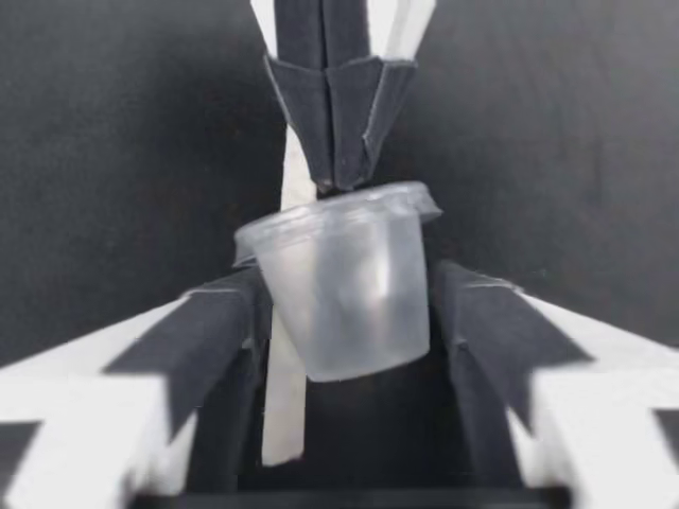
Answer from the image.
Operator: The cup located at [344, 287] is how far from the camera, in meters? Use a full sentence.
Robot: Measured from the camera, the cup located at [344, 287] is 0.123 m away.
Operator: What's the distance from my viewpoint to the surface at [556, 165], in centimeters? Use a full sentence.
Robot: The surface at [556, 165] lies at roughly 17.6 cm from the camera.
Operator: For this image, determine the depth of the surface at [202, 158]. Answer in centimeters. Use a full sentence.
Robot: Relative to the camera, the surface at [202, 158] sits at a depth of 16.9 cm.
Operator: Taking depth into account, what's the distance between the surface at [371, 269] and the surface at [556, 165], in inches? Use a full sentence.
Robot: distance from the surface at [371, 269] to the surface at [556, 165] is roughly 3.0 in
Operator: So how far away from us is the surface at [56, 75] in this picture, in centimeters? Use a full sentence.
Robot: Along the camera's viewing axis, the surface at [56, 75] is 17.5 cm out.
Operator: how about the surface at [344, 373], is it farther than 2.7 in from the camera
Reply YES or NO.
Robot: YES
